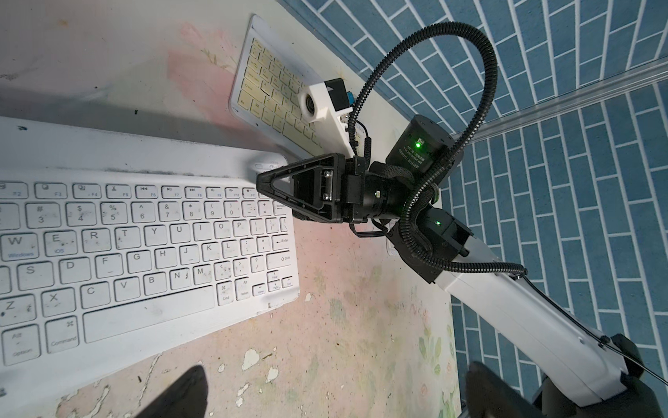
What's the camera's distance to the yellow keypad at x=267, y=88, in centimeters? Approximately 35 cm.
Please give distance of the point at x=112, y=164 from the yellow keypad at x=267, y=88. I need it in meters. Approximately 0.22 m.
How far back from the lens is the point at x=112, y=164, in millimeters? Approximately 179 mm.
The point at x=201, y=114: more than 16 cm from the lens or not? Yes.
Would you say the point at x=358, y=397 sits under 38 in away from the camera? Yes.
